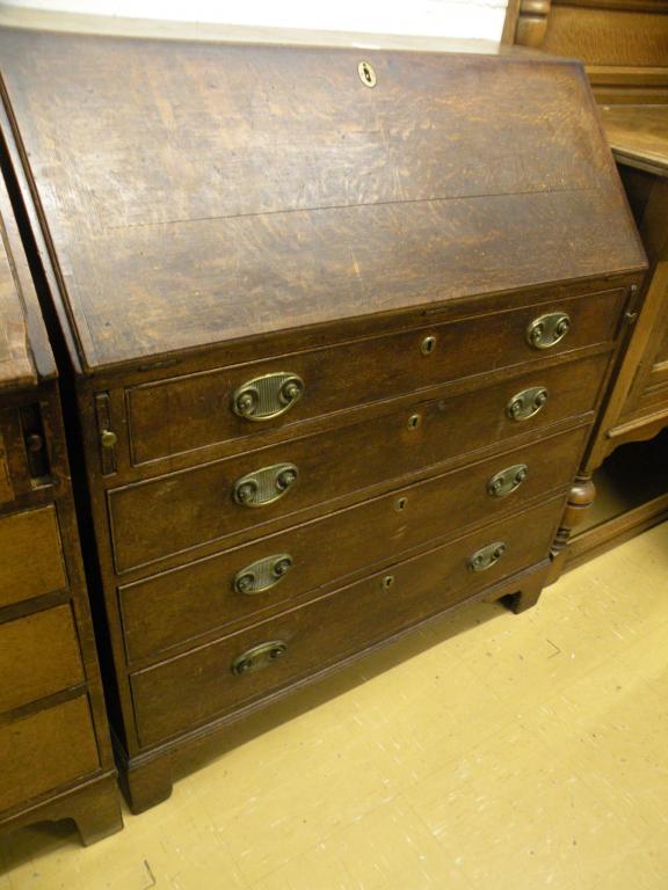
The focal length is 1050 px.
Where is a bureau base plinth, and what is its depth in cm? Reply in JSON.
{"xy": [171, 754], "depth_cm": 173.5}
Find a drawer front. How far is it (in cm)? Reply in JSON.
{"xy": [370, 370], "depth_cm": 153.5}
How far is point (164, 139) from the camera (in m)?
1.404
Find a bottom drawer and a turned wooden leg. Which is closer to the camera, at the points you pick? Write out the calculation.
Bottom drawer: at (329, 628), depth ~ 182.8 cm
Turned wooden leg: at (571, 522), depth ~ 215.4 cm
Compare the depths: 182.8 < 215.4
Closer: bottom drawer
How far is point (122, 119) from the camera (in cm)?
138.3
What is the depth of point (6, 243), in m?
1.289
